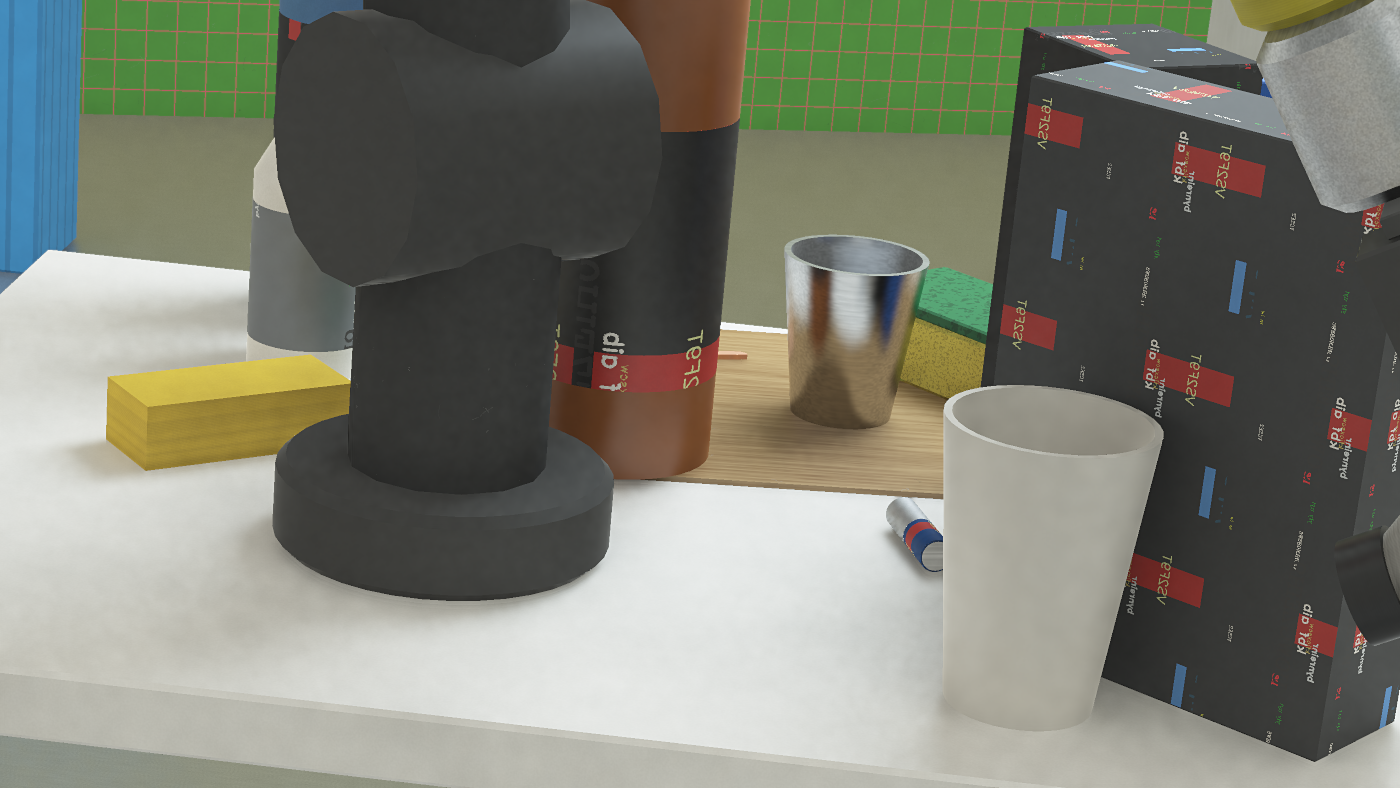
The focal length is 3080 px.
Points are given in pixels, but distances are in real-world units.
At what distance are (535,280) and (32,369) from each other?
32.7 cm

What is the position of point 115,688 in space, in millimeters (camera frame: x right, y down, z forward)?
(-208, 105, 1098)

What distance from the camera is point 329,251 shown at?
3.890ft

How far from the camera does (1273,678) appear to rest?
112.5 centimetres

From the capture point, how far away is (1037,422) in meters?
1.154

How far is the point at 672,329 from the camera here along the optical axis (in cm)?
131.9

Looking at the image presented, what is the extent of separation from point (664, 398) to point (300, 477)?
18.7 cm

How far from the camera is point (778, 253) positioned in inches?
174.50

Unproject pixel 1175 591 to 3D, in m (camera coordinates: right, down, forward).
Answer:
(0.177, 0.074, 1.147)

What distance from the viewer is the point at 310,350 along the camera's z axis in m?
1.424

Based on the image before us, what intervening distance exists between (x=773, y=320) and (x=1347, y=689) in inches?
118.18

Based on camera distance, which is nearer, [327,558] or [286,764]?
[286,764]

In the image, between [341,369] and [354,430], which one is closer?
[354,430]

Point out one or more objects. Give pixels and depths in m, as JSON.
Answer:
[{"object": "cup", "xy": [849, 326], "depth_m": 1.402}, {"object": "block", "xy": [220, 409], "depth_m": 1.311}]

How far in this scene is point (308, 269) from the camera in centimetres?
141.1

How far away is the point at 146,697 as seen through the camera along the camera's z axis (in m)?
1.098

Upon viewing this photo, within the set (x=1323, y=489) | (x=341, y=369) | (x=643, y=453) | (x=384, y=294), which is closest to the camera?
(x=1323, y=489)

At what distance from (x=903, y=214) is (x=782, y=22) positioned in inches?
21.76
